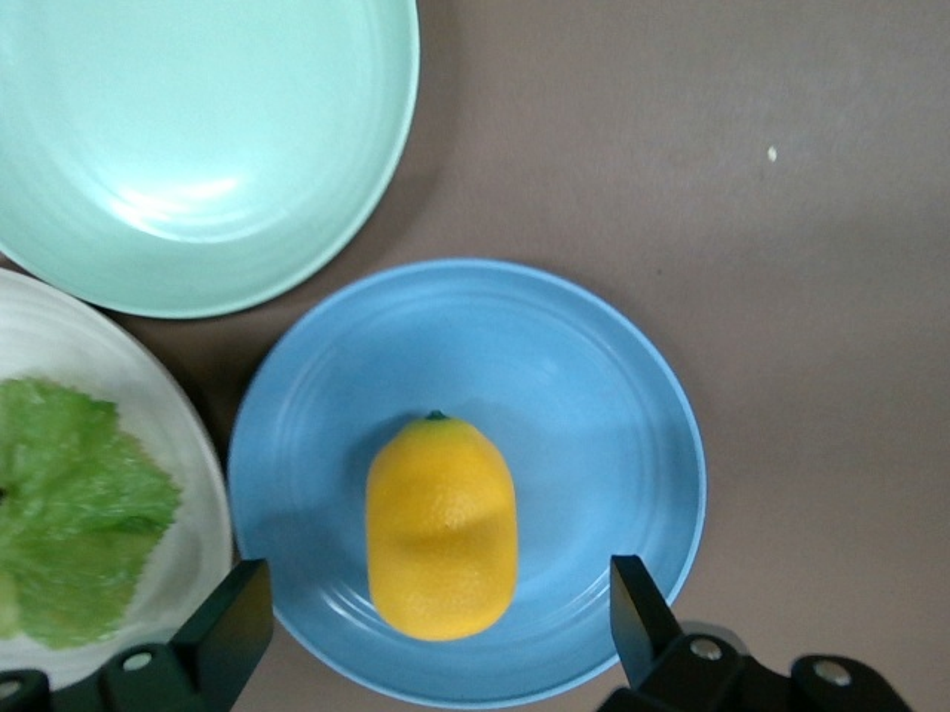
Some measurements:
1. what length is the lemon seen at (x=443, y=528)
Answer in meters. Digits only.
0.080
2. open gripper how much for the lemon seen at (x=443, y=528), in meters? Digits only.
0.055
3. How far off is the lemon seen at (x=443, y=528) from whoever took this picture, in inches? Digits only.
7.9
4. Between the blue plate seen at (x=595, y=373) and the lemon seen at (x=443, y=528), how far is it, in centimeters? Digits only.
9.2
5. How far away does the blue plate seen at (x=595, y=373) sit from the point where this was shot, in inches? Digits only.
9.5
